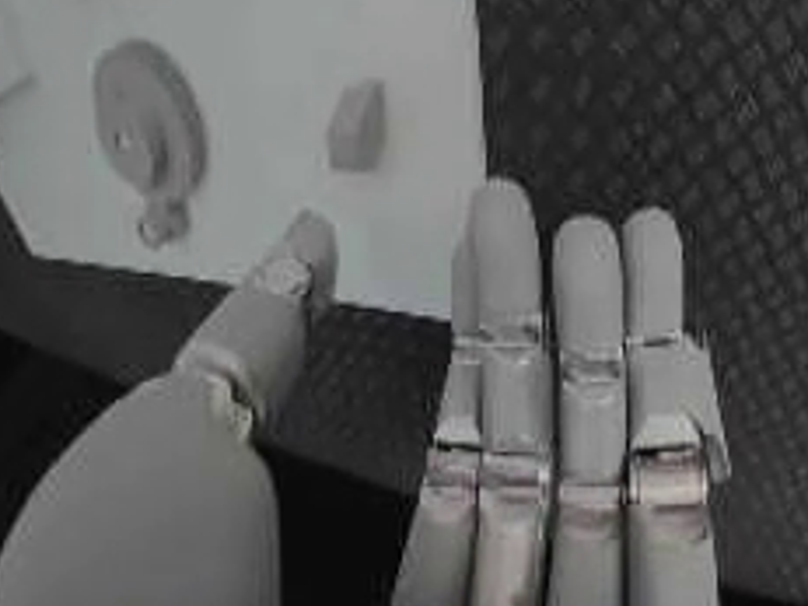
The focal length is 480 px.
Q1. Longest side of the disc — how long in centimeters?
A1. 7.4

Q2. The disc is how far from the camera in centimeters?
A2. 17.3

